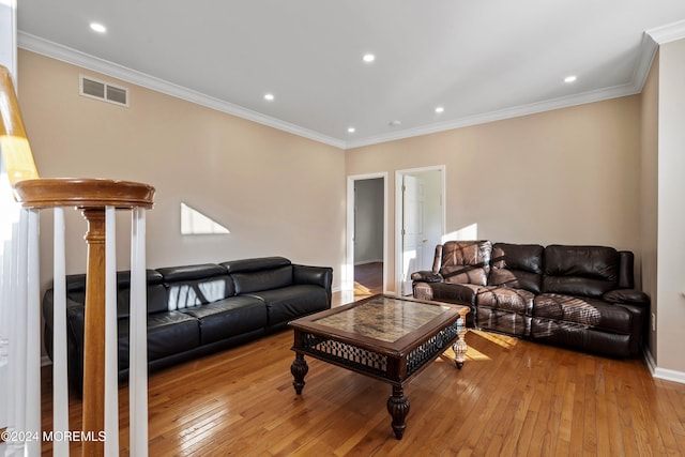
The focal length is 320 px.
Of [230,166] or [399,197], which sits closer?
[230,166]

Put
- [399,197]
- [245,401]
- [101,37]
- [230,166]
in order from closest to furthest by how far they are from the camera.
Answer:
[245,401]
[101,37]
[230,166]
[399,197]

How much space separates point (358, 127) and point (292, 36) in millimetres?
2531

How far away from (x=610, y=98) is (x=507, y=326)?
2.85 m

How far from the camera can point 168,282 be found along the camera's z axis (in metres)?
3.23

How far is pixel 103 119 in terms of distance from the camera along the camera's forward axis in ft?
10.2

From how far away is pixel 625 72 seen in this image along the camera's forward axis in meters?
3.25

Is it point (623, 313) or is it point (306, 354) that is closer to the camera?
point (306, 354)

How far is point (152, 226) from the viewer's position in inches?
134

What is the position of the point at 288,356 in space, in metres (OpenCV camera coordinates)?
(-0.51, 1.21, 3.01)

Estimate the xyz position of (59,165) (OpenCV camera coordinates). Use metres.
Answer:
(-2.54, -0.57, 2.86)

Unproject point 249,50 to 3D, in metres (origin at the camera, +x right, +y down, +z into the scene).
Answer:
(-0.84, -1.61, 2.88)

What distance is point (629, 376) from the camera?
2627 millimetres

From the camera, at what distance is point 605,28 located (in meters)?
2.55

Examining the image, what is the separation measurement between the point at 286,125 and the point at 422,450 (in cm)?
439

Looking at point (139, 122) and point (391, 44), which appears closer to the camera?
point (391, 44)

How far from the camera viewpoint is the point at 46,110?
279 cm

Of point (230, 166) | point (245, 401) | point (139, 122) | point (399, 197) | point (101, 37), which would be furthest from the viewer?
point (399, 197)

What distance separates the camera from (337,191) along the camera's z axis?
5906 millimetres

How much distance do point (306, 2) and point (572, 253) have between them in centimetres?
372

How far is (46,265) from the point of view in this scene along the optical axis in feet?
8.66

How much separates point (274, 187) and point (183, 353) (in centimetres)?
264

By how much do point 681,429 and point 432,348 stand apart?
1.51m
